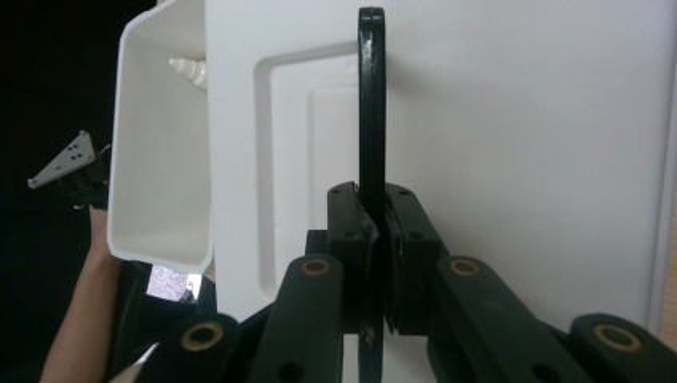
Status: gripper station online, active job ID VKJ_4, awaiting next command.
What's the camera depth reading for the surface at (45, 110) in cm? Answer: It's about 100.9cm away.
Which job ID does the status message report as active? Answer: VKJ_4
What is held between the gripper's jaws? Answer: A thin black object
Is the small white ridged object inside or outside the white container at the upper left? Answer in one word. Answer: Inside
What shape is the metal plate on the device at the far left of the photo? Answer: The metal plate is roughly triangular.
Estimate how far from the lens the bin @ (162, 160) is. In cm, please. Answer: It's about 39.5cm away.
